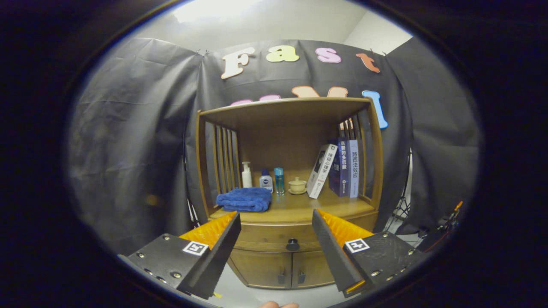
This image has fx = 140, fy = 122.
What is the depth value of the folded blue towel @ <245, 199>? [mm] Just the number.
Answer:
439
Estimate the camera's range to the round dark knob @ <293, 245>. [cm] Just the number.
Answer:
33.0
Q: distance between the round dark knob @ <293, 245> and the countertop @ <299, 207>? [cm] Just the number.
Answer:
16.4
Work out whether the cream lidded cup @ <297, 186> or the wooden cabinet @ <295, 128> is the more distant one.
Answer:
wooden cabinet
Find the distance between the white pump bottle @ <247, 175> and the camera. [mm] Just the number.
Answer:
668
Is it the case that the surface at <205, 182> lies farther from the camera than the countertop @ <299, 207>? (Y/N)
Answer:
N.
